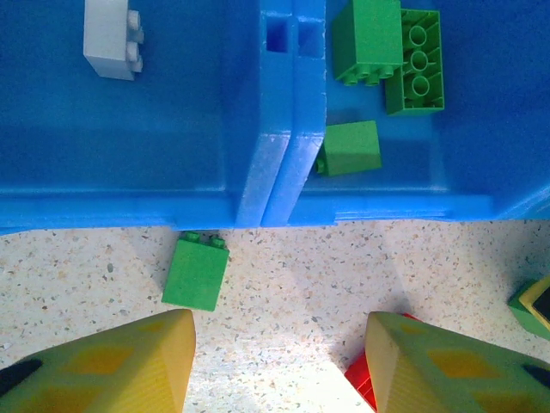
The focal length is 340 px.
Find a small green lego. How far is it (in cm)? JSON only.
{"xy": [350, 150], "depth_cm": 21.1}
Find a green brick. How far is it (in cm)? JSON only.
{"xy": [529, 323], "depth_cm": 26.4}
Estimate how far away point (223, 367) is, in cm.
21.7
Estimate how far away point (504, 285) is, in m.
0.27
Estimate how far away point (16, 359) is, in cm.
18.8
